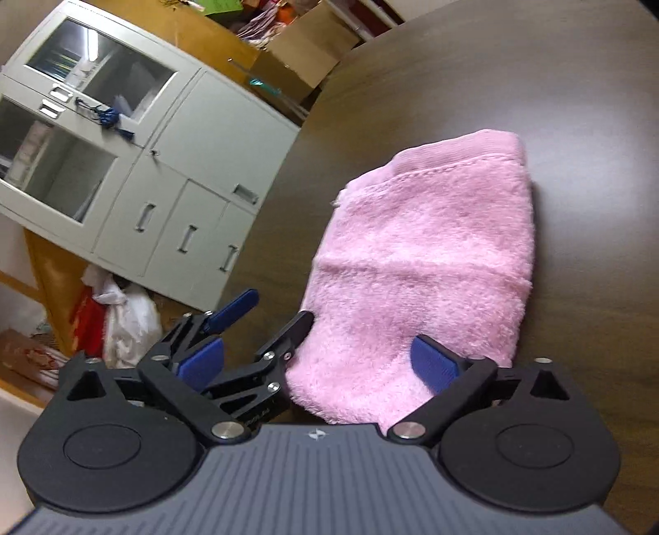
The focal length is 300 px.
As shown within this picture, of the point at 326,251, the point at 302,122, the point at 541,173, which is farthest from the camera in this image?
the point at 302,122

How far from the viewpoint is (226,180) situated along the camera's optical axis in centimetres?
107.8

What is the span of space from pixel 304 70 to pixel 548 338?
150.5 centimetres

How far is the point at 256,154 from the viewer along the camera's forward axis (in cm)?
113.5

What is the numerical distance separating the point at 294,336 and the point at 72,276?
4.470ft

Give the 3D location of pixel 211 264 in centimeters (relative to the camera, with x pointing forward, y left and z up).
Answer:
(109.0, 40.3, 1.3)

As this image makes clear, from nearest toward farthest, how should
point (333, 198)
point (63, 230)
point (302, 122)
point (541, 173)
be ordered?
point (541, 173) → point (333, 198) → point (63, 230) → point (302, 122)

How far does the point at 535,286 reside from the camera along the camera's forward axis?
0.13m

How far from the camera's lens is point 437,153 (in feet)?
0.52

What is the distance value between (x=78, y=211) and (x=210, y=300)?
60.2 cm

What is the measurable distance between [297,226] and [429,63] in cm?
24.3

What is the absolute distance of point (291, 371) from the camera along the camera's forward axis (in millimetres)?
198

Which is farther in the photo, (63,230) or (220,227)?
(220,227)

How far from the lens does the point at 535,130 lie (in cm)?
15.2

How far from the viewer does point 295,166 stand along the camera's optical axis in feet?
1.36

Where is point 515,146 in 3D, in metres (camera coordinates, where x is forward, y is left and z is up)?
(0.135, -0.108, 0.068)

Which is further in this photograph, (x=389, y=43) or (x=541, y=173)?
(x=389, y=43)

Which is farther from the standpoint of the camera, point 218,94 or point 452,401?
point 218,94

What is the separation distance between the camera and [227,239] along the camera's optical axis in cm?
111.3

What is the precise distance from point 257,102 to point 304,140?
2.801 ft

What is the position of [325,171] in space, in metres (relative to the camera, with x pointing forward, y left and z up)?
(0.339, -0.007, 0.110)

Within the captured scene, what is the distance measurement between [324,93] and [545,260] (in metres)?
0.47

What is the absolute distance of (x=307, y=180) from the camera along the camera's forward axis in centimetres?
36.5
